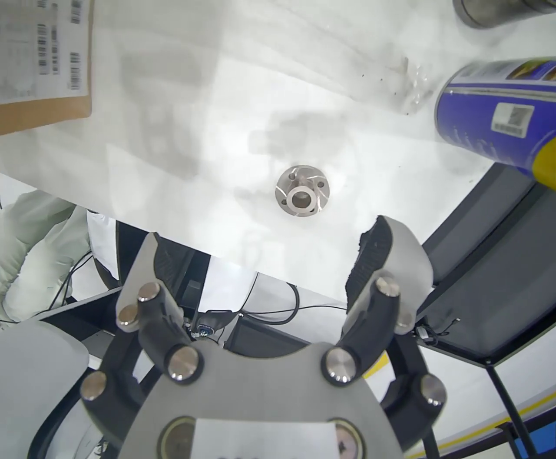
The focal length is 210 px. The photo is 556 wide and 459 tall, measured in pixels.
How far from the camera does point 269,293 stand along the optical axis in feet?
3.978

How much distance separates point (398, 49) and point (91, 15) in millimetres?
269

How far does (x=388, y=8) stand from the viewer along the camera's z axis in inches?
5.31

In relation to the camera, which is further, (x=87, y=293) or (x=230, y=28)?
(x=87, y=293)

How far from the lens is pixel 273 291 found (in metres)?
1.198

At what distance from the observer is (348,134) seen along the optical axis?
186mm

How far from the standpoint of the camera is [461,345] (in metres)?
0.568

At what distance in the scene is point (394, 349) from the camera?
77 mm

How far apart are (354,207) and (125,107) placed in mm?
264

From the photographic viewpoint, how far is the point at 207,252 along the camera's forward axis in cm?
29.6

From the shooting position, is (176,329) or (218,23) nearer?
(176,329)

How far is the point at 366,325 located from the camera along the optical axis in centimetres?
6.7

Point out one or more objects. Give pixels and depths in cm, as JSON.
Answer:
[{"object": "small metal flange", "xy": [303, 194], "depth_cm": 20.6}]

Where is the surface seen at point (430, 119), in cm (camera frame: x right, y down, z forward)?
(14.0, -8.7, 16.6)

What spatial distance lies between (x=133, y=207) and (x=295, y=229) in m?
0.219

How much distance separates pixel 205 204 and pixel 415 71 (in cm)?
24.1

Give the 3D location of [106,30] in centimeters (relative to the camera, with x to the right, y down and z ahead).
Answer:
(-15.0, -17.7, 17.3)
